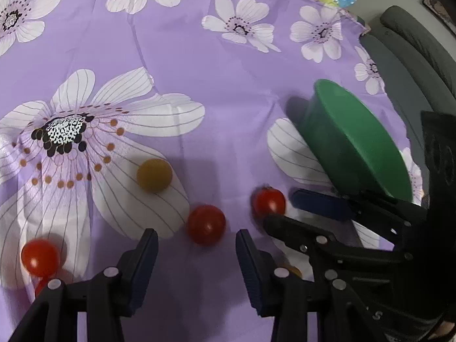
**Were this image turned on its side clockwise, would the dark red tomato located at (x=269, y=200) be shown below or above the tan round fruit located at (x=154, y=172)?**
Below.

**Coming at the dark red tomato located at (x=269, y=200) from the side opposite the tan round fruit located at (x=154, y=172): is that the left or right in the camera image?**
Right.

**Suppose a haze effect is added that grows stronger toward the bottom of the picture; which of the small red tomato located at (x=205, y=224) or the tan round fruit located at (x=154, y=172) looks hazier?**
The small red tomato.

